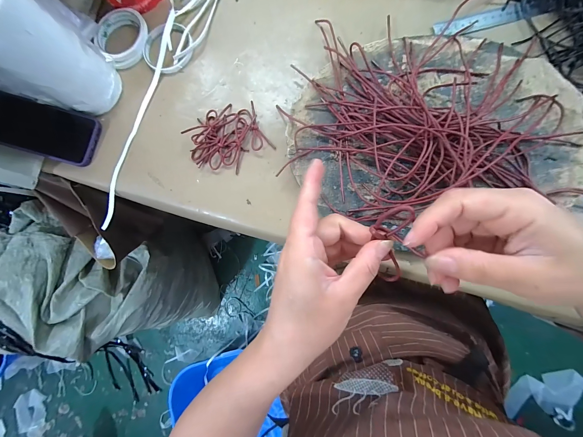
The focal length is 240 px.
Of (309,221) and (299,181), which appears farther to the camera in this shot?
(299,181)

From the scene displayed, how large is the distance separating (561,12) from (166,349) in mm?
1339

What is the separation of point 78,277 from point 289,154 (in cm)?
64.9

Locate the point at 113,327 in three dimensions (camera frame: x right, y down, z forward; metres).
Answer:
(-0.462, 0.282, 0.634)

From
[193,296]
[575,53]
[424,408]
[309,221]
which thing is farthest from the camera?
[193,296]

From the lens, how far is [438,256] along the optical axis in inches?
6.23

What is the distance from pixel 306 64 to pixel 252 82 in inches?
3.30

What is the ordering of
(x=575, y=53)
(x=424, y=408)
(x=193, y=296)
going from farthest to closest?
(x=193, y=296)
(x=575, y=53)
(x=424, y=408)

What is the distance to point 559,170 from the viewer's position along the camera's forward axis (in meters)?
0.281

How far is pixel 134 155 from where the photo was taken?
37.4 cm

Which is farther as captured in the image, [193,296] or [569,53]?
[193,296]

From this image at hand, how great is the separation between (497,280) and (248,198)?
0.907 ft

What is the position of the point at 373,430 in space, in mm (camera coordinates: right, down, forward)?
(67, 173, 200)

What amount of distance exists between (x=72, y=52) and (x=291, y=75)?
0.932ft

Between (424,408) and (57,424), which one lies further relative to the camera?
(57,424)

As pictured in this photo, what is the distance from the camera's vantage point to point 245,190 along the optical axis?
13.60 inches

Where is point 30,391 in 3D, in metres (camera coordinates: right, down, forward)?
(-1.038, 0.687, 0.974)

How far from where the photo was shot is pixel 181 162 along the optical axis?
0.360 metres

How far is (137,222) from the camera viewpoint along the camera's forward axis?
24.07 inches

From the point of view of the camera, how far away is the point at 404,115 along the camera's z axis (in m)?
0.301

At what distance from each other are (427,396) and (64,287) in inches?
31.10

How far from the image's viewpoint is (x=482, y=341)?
1.191 ft

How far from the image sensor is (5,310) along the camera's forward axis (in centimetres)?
63.8
